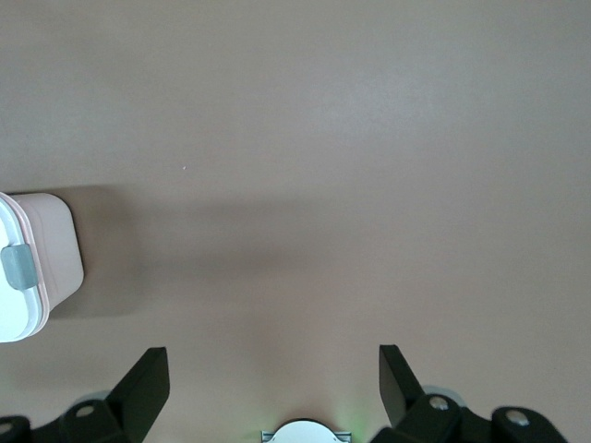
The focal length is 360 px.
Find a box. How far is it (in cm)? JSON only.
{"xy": [29, 277], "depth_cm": 51.1}
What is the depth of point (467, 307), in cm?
65.3
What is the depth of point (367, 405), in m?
0.711
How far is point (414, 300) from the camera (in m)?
0.657
